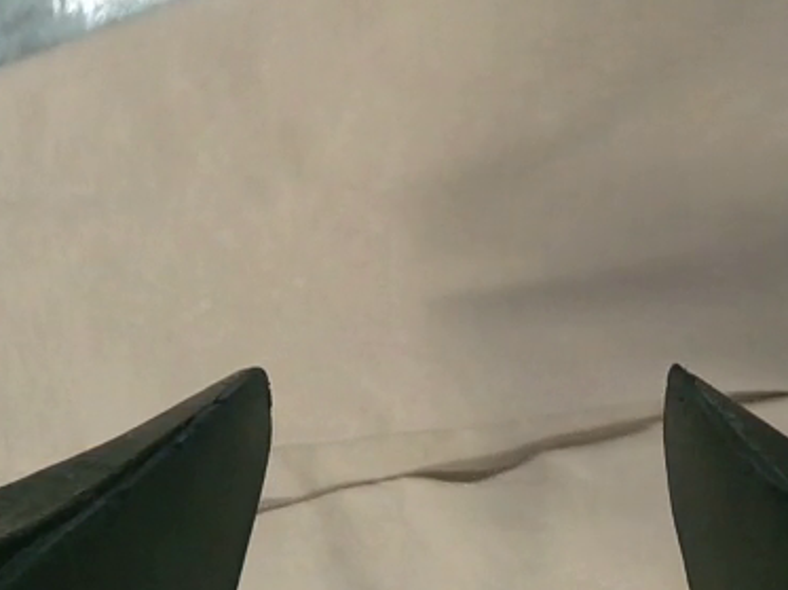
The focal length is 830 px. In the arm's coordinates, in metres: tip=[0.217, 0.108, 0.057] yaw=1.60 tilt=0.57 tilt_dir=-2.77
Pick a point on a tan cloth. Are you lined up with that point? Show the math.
Tan cloth: at (563, 138)
Going straight down, the gripper lands at: (515, 299)
Offset right in the image ≈ 0.011 m
Offset up in the image ≈ 0.037 m
Image right, in the arm's axes = (cos(yaw), sin(yaw)) = (cos(1.60), sin(1.60)) = (-0.029, 1.000)
Image up, in the arm's axes = (-sin(yaw), cos(yaw)) = (-1.000, -0.029)
Move = offset right × image right + offset up × image up = 0.011 × (-0.029, 1.000) + 0.037 × (-1.000, -0.029) = (-0.037, 0.010) m
New position = tip + move = (0.217, 0.108) + (-0.037, 0.010) = (0.180, 0.118) m
Length of the move = √((-0.037)² + 0.010²) = 0.038 m
Lined up (within 0.02 m)? 0.038 ≥ 0.02, so no
